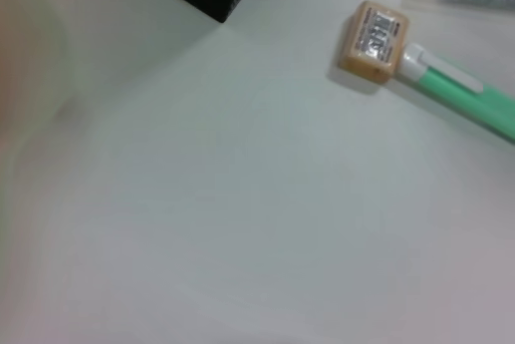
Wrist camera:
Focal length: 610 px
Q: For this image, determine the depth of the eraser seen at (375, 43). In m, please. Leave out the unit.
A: 0.268
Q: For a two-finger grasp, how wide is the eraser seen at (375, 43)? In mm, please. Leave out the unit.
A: 25
